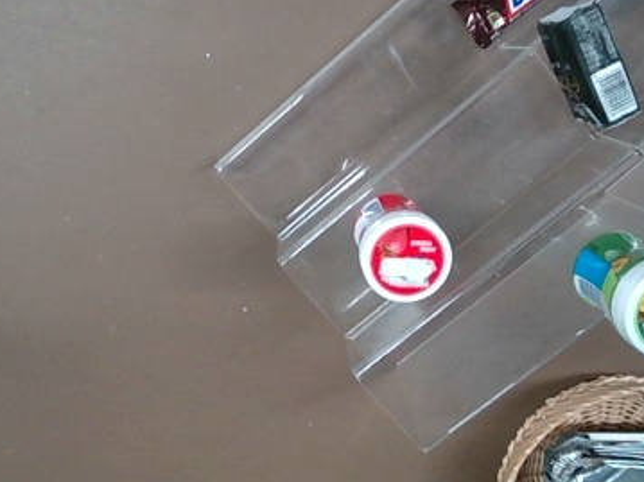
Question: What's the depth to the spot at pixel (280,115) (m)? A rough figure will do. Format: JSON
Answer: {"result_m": 0.56}

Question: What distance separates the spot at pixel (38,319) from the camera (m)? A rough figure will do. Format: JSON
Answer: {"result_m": 0.61}

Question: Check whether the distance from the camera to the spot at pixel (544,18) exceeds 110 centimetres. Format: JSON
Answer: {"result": false}

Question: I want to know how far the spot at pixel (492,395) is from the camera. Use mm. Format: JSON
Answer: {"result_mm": 540}

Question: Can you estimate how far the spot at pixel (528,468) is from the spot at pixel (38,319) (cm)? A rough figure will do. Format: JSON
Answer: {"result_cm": 45}

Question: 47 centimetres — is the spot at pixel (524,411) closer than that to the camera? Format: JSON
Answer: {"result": false}

